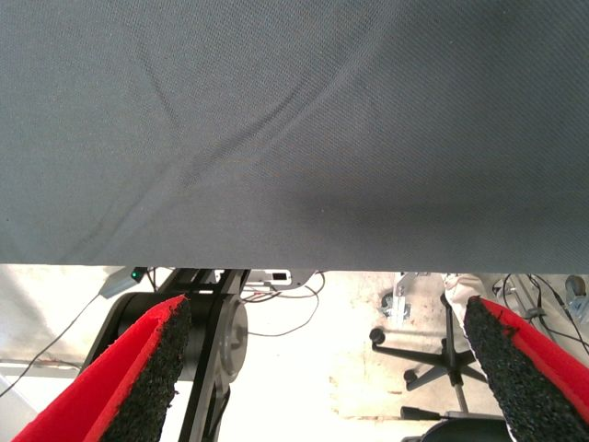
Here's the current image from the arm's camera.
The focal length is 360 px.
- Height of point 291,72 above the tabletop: 0 in
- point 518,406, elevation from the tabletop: 4 in
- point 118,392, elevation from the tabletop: 4 in
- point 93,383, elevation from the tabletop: 4 in
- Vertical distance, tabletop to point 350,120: 0 in
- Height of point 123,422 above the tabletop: 4 in
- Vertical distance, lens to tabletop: 5 in
